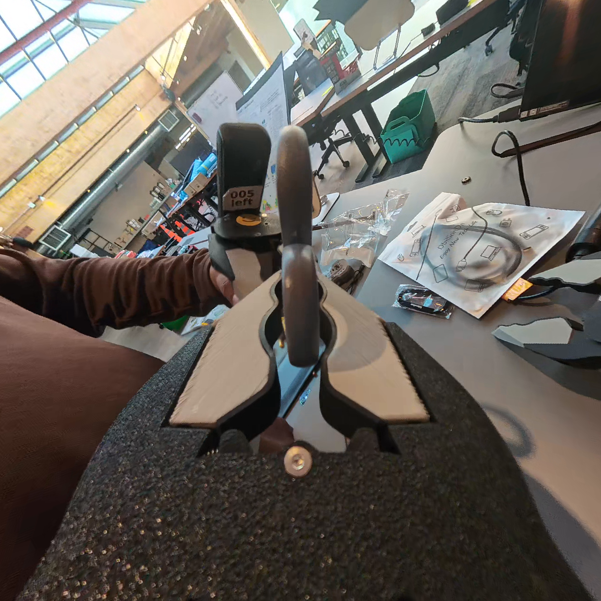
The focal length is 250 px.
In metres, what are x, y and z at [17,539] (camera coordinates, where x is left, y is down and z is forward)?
(0.162, 0.137, 0.145)

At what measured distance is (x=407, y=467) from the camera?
5.1 centimetres

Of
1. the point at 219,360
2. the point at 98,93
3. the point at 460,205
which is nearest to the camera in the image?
the point at 219,360

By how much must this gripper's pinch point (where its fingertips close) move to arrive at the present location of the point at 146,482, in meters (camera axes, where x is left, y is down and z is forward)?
(0.031, 0.051, -0.101)

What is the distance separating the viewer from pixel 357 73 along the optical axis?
173.1 cm

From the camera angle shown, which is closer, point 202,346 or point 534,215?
point 202,346

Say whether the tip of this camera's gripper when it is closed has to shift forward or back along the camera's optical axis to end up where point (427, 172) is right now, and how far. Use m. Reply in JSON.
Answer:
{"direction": "forward", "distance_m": 0.406}

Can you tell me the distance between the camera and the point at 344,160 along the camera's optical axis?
288.5 centimetres

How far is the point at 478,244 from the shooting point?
34.8 centimetres

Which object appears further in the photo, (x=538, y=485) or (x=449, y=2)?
(x=449, y=2)

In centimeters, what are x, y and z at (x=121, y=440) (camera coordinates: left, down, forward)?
(4.2, 3.3, 5.9)

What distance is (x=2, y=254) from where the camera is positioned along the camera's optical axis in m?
0.311

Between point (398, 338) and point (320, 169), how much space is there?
3283mm

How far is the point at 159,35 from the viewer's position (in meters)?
4.873

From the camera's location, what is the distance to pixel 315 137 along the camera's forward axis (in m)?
2.602

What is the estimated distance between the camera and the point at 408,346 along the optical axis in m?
0.086

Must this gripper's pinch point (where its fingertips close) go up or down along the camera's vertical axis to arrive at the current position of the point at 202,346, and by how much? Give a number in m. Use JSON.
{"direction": "down", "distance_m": 0.029}

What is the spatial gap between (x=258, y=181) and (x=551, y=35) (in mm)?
538

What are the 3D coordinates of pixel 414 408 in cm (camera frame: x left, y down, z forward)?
(-3.0, 2.9, 6.6)

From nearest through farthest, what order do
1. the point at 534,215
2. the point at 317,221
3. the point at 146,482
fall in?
the point at 146,482, the point at 534,215, the point at 317,221

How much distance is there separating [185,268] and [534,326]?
39.4cm

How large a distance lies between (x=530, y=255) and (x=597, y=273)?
112 mm

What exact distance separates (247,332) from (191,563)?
0.197 feet

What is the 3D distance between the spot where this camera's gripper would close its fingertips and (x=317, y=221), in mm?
852

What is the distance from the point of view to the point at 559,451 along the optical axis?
0.712ft

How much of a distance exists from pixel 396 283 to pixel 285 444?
310 millimetres
